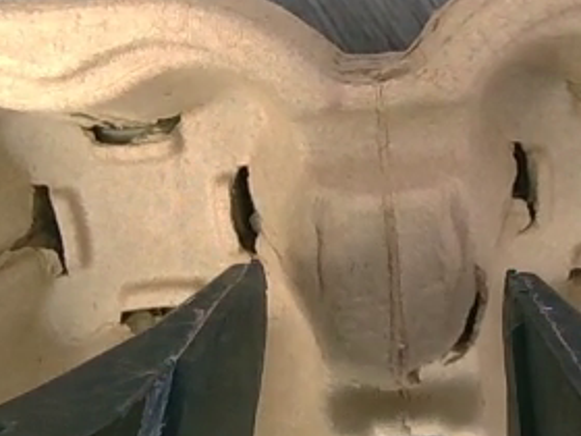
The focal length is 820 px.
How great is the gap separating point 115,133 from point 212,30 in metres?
0.060

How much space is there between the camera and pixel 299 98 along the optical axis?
0.136 m

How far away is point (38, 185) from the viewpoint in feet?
0.625

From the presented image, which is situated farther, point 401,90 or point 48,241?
point 48,241

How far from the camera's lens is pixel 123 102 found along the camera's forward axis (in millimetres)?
150

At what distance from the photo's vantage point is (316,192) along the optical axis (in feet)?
0.476

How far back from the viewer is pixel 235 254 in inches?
7.55

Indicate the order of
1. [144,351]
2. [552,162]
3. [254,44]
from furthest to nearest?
[552,162]
[254,44]
[144,351]

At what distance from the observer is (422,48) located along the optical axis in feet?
0.477

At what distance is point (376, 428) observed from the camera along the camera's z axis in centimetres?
15.8

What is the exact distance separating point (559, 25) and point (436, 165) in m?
0.032

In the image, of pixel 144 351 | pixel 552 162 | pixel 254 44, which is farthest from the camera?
pixel 552 162

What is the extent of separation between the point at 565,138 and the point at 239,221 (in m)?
0.077

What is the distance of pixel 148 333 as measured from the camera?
112mm

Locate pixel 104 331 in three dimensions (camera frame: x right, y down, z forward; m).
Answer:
(-0.043, 0.026, 0.198)

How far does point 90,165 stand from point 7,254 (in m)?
0.026

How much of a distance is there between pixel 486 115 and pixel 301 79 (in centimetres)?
3.9

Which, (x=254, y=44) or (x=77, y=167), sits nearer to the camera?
(x=254, y=44)

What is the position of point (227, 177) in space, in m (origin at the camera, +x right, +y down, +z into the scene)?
(-0.014, -0.009, 0.185)

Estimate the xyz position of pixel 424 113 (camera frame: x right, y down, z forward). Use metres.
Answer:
(0.023, -0.018, 0.138)

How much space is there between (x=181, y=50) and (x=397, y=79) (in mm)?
36

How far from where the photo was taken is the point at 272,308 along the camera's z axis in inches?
7.31

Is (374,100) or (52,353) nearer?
(374,100)
